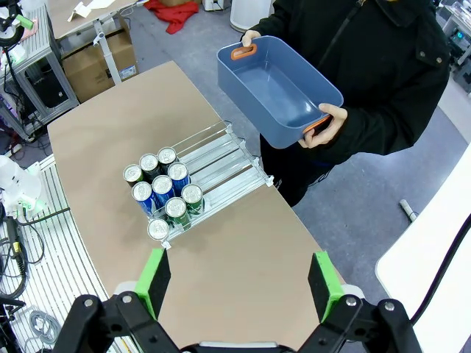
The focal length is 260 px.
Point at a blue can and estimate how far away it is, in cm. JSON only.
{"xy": [163, 187], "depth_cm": 64.0}
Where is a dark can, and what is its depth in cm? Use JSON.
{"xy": [133, 176], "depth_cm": 66.3}
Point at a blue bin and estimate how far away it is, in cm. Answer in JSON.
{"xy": [277, 88], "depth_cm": 65.6}
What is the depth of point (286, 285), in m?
0.695
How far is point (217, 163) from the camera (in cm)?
82.9
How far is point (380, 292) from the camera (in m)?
1.562
